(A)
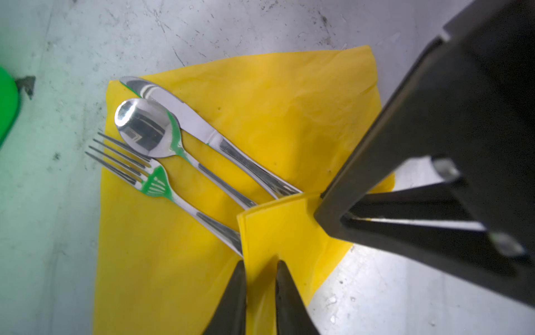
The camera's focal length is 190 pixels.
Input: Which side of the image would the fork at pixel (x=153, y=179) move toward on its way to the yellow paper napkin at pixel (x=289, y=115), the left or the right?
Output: Right.
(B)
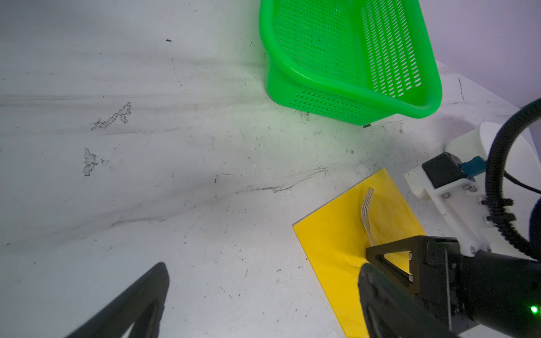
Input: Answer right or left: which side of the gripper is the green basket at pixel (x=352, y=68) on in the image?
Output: Right.
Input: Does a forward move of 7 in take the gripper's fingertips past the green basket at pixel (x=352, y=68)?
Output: No.
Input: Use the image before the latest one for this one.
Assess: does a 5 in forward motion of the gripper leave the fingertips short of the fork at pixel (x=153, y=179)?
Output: No.
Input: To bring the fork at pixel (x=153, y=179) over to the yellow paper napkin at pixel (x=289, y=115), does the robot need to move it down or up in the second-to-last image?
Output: Up.
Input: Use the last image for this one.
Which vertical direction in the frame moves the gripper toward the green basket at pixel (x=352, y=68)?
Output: Up.
